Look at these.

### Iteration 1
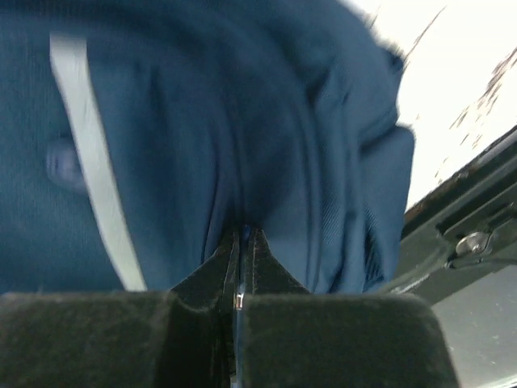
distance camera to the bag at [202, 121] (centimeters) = 14.6
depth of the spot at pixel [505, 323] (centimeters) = 40.6
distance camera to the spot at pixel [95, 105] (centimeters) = 14.0

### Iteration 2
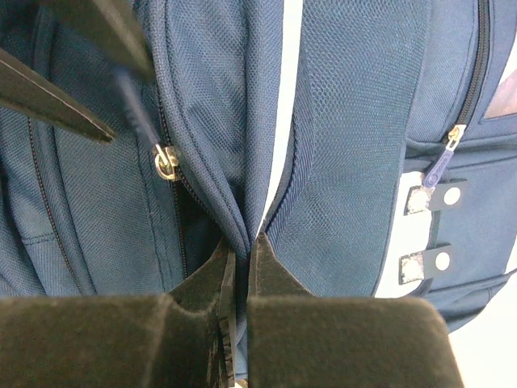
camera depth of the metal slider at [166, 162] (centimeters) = 11.1
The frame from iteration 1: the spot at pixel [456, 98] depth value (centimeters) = 18.0
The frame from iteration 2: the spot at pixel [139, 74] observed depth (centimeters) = 10.4
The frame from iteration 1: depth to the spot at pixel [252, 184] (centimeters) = 15.6
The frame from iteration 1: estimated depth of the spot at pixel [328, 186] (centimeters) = 16.2
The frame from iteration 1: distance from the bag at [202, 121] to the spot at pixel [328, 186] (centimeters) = 7.0
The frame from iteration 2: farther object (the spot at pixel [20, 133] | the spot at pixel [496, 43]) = spot at pixel [496, 43]
